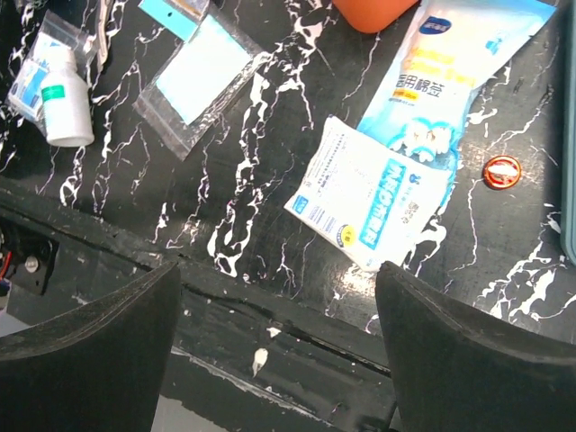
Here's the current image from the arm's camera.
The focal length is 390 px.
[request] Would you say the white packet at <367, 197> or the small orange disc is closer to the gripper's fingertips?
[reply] white packet
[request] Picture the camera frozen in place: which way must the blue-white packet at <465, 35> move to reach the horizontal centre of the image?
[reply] left
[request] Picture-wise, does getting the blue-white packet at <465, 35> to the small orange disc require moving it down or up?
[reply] down
